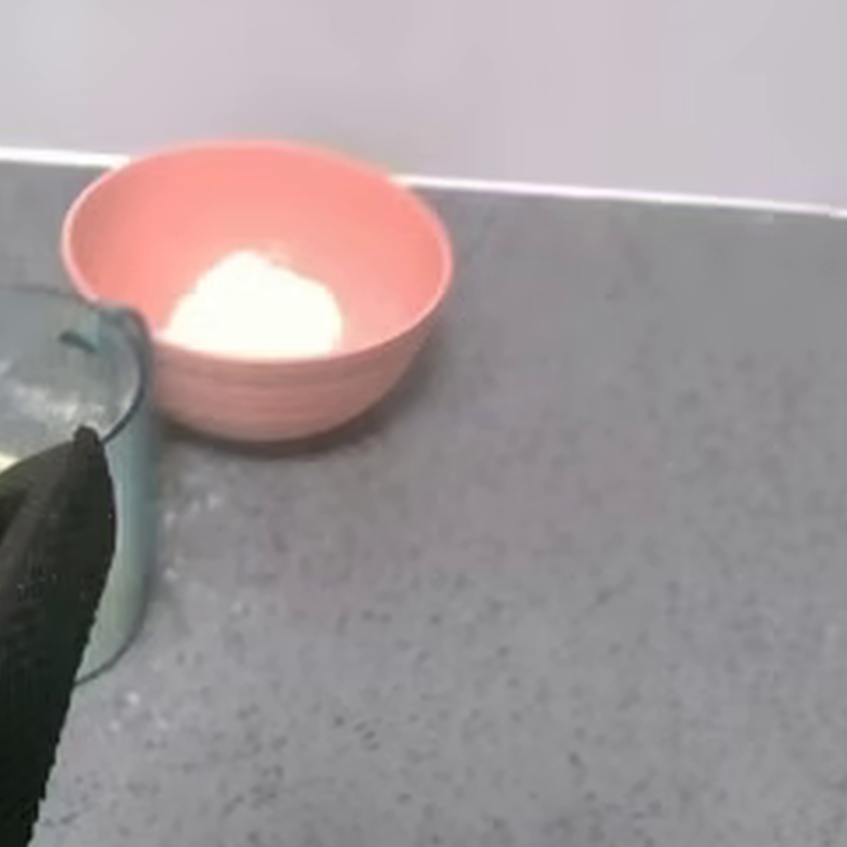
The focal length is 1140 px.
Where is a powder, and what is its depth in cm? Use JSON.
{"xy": [253, 309], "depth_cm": 49.3}
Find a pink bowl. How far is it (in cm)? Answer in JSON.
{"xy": [285, 201], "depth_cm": 48.6}
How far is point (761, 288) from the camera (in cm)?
59.2
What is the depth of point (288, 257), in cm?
49.6
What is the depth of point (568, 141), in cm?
60.4
